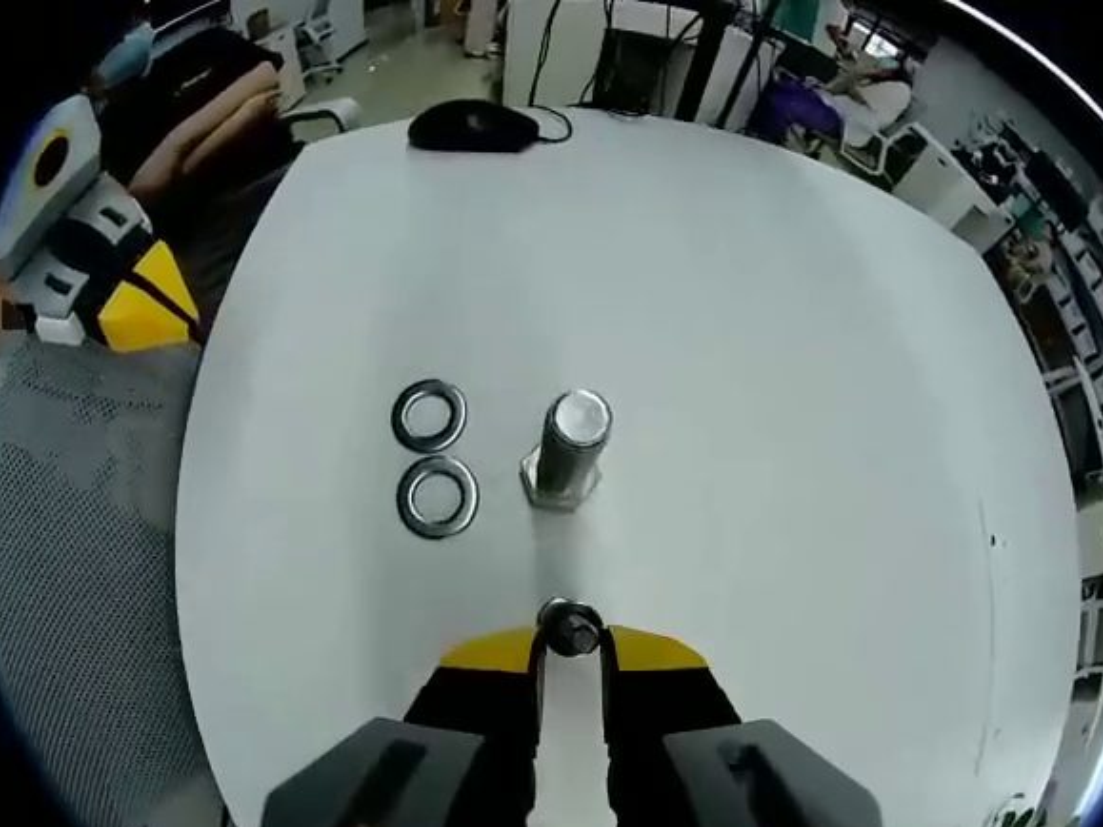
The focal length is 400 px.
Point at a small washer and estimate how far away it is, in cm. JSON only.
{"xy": [441, 465], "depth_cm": 17.1}
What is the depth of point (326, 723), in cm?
12.7
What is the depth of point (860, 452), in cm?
19.7
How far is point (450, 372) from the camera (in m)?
0.186
